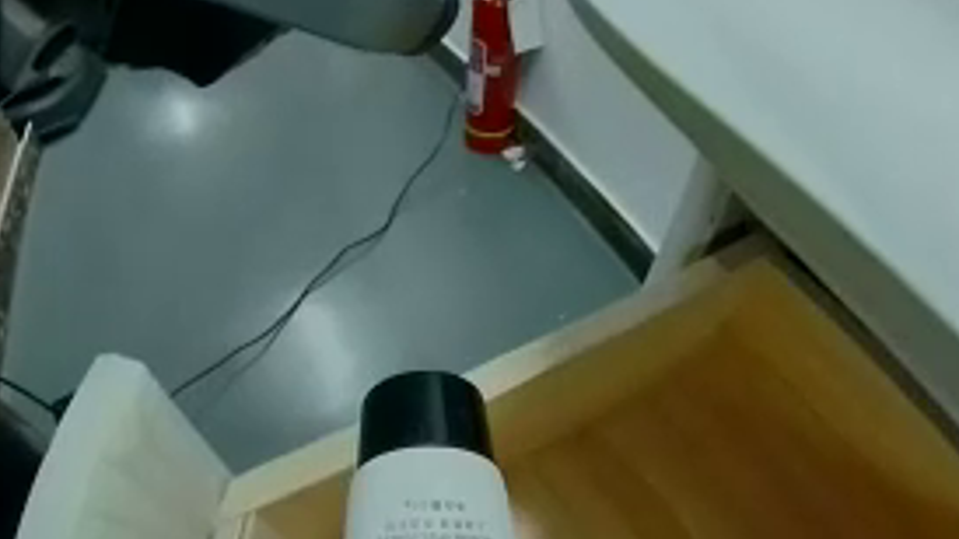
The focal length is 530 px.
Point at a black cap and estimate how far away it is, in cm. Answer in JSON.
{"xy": [425, 407], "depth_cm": 11.8}
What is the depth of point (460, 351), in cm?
99.7
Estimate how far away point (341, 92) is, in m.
1.536
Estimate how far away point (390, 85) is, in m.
1.572
